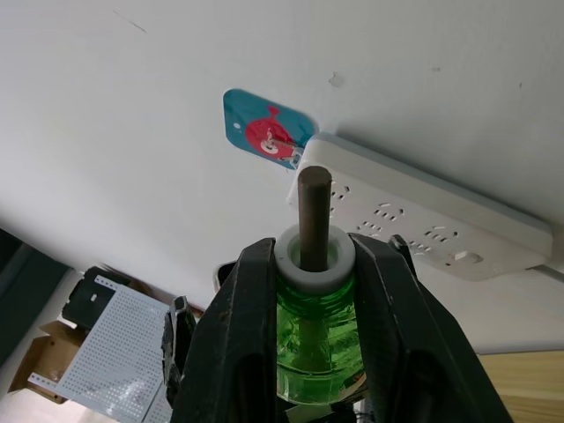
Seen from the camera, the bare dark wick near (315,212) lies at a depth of 8 cm.
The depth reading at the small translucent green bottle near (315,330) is 9 cm.
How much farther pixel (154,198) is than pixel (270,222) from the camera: 9 cm.
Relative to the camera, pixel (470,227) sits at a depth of 22 cm.
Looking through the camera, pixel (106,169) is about 49 cm away.
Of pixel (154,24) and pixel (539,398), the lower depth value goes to pixel (154,24).
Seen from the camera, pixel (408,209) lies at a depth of 23 cm.
